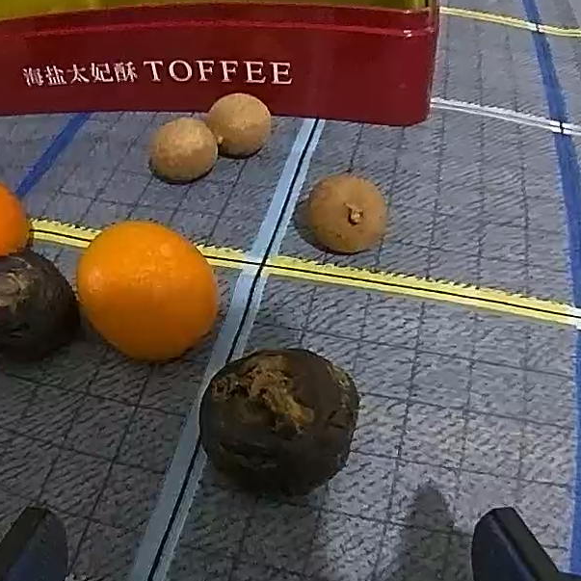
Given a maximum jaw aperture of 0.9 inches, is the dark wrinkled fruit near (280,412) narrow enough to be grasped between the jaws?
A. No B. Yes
A. No
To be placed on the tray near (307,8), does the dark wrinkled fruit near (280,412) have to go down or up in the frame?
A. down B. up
B. up
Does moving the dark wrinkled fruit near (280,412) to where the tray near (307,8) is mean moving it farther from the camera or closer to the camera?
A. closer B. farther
B. farther
